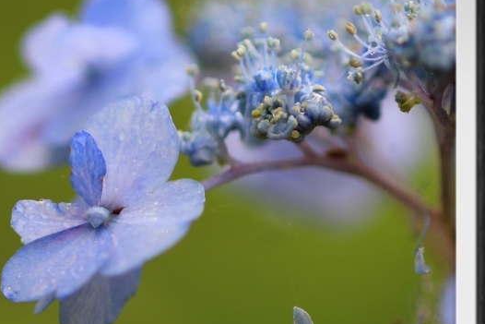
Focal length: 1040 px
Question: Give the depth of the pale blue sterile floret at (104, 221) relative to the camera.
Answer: 0.120 m

